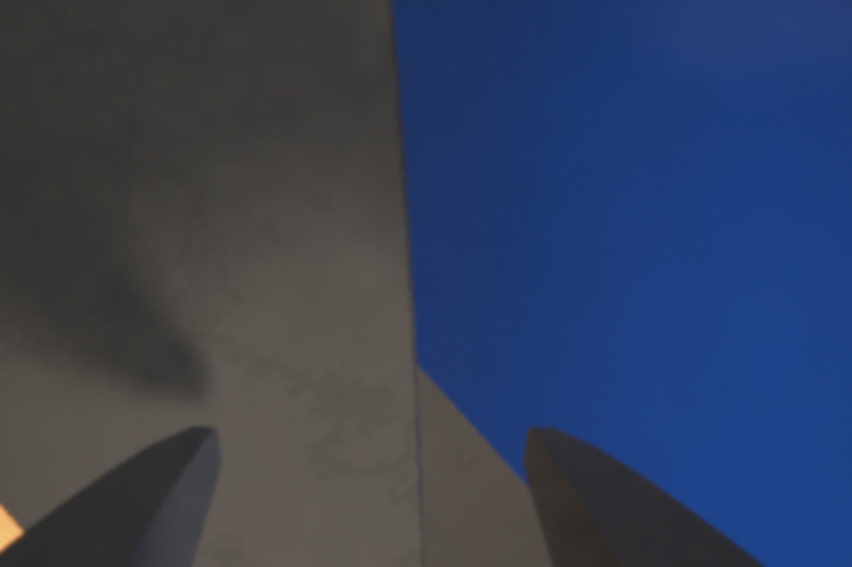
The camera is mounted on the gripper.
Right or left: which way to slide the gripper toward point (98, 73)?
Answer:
From what I can see, left.
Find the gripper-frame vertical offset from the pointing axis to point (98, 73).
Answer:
Jog 0.092m up.
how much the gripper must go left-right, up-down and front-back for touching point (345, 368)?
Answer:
0.008m to the left, 0.009m up and 0.028m forward in the hand's frame.
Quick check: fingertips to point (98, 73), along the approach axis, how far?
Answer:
Looks like 0.011m.
